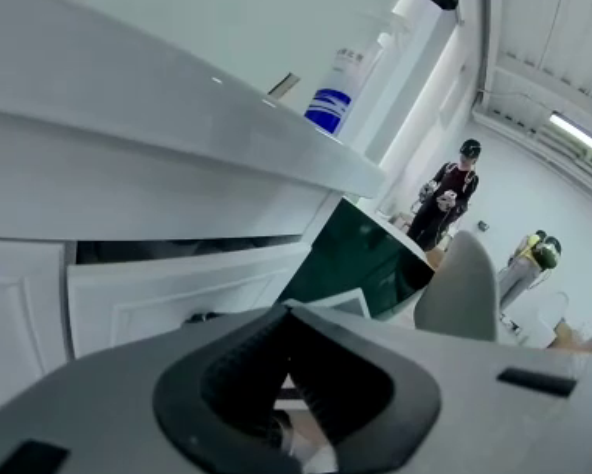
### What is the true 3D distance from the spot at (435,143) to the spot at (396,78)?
2.076 m

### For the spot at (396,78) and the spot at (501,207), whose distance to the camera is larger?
the spot at (501,207)

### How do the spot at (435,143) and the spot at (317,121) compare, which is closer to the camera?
the spot at (317,121)

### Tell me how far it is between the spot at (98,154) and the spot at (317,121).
0.275 m

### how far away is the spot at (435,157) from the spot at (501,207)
1.658 m

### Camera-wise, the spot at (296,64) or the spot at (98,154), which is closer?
the spot at (98,154)

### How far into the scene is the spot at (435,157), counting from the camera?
2.976 m

